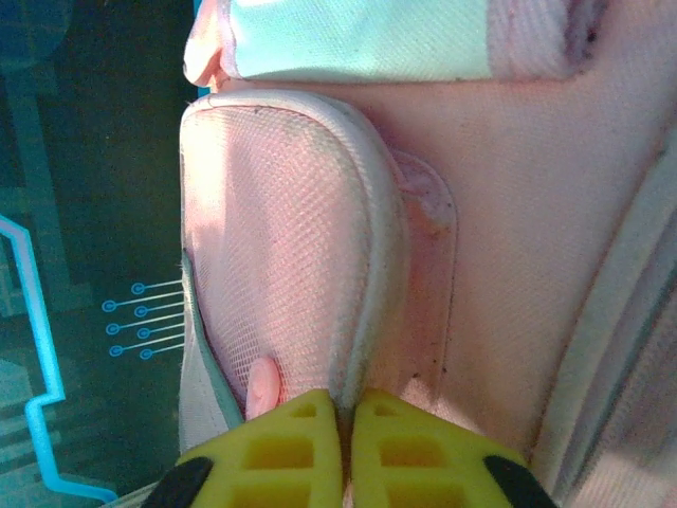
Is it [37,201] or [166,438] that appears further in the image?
[166,438]

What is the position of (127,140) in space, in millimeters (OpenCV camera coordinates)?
(-263, -146, 508)

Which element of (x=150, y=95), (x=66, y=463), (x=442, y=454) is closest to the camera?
(x=442, y=454)

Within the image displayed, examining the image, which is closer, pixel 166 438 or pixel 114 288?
pixel 114 288

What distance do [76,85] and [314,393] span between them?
1.712 ft

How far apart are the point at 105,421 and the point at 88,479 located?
110mm

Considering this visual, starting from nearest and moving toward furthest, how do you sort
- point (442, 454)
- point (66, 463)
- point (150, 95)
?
point (442, 454) → point (150, 95) → point (66, 463)

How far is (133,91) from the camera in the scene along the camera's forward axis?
49.4 centimetres

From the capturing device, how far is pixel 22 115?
44.2 centimetres

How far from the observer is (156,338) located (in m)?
0.621

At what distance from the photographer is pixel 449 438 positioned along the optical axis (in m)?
0.068

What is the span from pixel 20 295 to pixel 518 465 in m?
0.607

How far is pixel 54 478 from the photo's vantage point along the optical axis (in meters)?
0.603

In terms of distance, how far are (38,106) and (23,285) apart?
213mm

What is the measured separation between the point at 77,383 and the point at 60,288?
0.491 ft

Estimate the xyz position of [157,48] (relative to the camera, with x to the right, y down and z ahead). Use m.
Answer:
(-0.220, -0.253, 0.493)

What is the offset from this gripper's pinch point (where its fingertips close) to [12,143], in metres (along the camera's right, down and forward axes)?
(-0.358, -0.159, 0.353)

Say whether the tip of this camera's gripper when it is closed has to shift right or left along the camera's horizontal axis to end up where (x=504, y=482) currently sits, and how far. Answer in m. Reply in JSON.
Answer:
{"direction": "right", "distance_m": 0.021}

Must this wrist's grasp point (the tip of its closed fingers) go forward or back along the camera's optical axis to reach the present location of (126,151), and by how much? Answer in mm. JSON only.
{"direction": "forward", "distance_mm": 418}

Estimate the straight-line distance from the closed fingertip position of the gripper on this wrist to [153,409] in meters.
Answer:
0.676

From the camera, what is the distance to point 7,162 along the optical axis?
45.0cm

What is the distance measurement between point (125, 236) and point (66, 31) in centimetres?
23.9

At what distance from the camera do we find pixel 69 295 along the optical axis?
53.2cm

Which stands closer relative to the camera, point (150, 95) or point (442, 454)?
point (442, 454)

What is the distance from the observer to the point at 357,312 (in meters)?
0.086

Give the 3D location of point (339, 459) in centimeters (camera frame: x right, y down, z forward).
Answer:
(0.0, 3.1, 6.3)

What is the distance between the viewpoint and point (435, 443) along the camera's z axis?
6.9 cm
